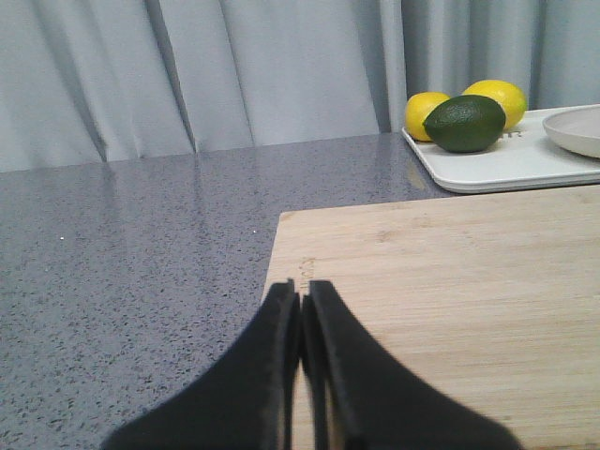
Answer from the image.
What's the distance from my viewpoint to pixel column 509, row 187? 16.2 in from the camera.
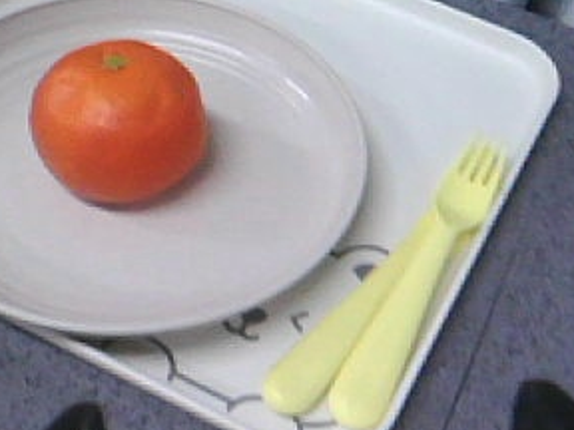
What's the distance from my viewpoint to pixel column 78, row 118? 14.8 in from the camera.
